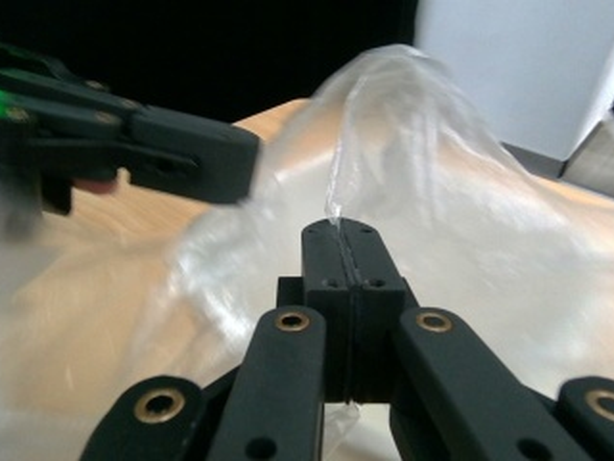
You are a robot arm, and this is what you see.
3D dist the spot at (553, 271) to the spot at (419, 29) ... 1.63 meters.
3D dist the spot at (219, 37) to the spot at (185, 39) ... 0.11 meters.
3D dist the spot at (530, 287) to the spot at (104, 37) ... 1.14 meters.
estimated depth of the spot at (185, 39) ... 1.20 meters.
